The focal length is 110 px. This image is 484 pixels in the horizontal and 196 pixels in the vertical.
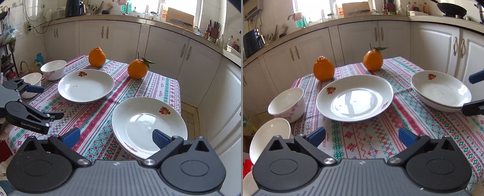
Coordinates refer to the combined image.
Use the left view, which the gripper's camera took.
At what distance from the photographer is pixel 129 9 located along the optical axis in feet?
3.695

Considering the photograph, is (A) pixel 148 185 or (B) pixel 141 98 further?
(B) pixel 141 98

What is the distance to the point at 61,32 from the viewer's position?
1191mm

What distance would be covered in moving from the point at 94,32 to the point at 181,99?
123.1cm

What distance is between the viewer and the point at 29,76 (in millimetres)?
320

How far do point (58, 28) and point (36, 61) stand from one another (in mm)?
599

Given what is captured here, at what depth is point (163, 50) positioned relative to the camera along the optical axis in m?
0.894

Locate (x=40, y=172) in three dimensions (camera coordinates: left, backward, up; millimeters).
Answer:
(37, -37, -34)

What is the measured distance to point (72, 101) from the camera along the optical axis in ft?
0.908

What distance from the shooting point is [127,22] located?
86.1 centimetres

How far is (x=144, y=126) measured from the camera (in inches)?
10.52

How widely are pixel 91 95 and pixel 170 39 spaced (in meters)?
0.911

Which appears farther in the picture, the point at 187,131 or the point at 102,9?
the point at 102,9

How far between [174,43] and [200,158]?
3.486 ft

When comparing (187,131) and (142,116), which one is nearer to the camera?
(142,116)

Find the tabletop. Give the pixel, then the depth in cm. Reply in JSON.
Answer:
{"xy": [96, 120], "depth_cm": 27.3}

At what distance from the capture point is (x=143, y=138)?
0.792 feet

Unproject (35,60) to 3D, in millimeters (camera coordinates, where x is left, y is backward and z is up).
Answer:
(1264, -1317, 681)
